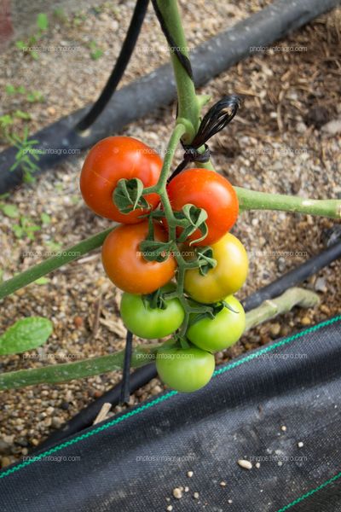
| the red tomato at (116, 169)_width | 6.6 cm |
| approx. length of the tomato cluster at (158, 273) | 20.4 cm |
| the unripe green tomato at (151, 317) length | 5.2 cm |
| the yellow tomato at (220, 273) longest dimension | 5.9 cm |
